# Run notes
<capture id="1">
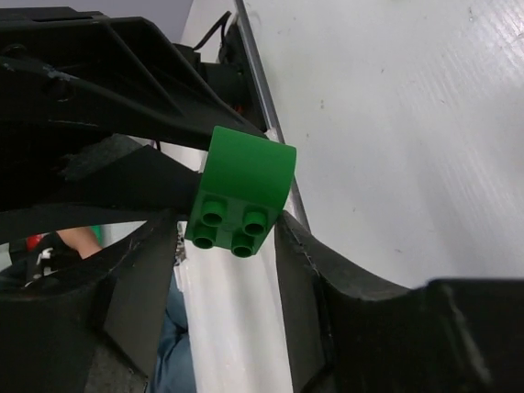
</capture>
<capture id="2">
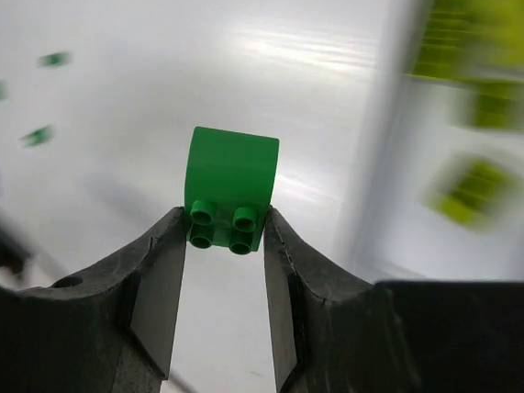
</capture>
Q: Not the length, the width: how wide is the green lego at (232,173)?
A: 32 millimeters.
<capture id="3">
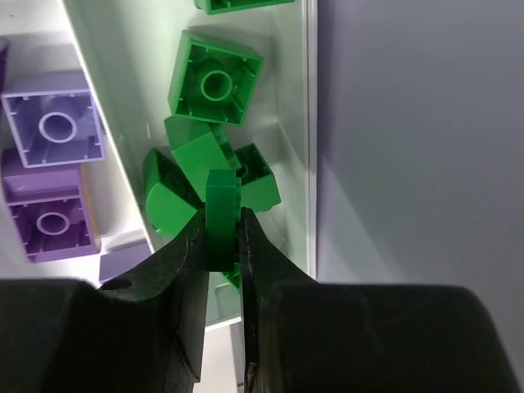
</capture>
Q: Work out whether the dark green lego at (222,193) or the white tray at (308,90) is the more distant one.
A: The white tray.
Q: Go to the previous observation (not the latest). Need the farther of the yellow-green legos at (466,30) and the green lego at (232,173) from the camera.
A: The yellow-green legos.
